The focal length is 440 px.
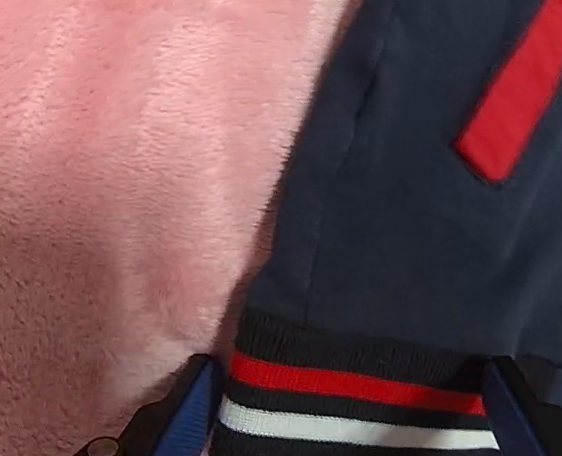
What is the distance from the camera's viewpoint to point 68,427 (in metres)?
0.093

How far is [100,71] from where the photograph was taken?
87 millimetres

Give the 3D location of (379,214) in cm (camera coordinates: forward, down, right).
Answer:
(11.3, -0.4, 2.6)

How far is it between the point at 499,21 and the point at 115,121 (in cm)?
12.1

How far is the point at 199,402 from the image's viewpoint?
0.314ft

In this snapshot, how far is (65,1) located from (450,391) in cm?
14.6

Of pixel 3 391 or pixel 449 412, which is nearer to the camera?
pixel 3 391

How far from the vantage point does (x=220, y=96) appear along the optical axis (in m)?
0.098

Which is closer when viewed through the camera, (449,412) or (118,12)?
(118,12)

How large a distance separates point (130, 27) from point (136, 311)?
0.209 feet

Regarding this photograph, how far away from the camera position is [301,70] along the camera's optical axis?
105 millimetres

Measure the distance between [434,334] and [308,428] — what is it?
45 millimetres

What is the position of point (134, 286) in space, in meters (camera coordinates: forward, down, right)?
(0.097, 0.013, -0.034)

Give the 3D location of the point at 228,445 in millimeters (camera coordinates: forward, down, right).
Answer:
(103, 55, -15)

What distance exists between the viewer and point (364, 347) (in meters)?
0.111

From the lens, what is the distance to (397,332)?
0.377 ft

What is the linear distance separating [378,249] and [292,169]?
0.031 meters

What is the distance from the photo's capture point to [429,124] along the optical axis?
4.53 inches

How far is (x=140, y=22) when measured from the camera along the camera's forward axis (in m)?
0.088

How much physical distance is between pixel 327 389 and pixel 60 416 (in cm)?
6.9
